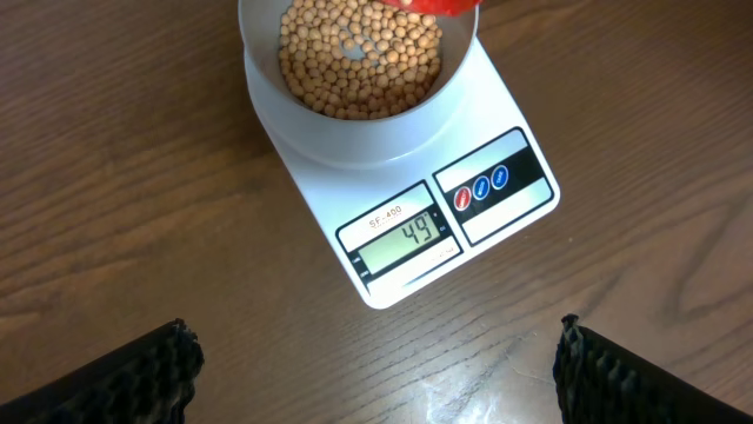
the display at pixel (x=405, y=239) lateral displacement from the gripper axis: right 2 cm
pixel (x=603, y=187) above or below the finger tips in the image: above
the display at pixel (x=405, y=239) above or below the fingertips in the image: above
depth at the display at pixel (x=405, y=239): 25 cm
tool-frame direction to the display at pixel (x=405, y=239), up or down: down
